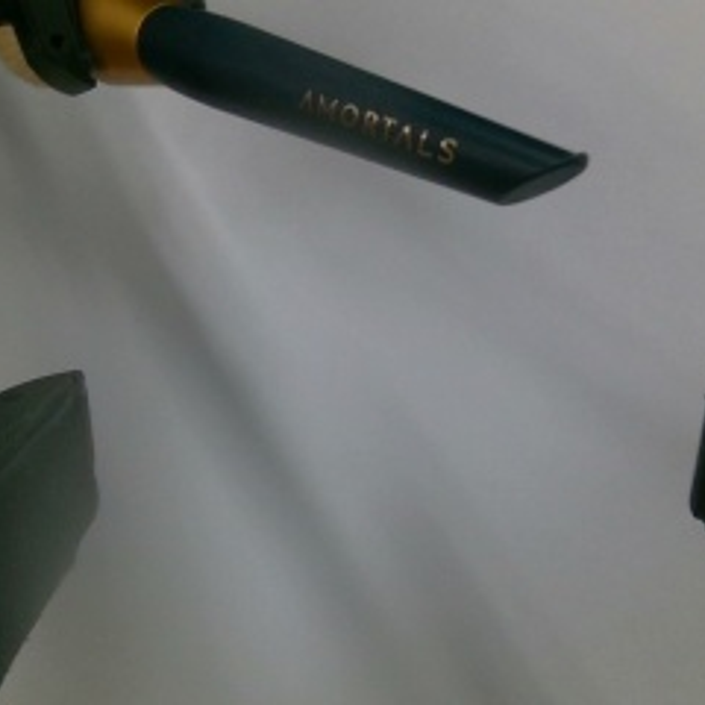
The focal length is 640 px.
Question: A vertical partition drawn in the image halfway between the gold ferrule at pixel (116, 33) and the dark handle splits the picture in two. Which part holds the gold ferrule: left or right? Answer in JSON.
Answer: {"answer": "left"}

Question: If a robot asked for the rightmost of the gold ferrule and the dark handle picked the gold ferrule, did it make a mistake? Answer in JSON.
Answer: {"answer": "yes"}

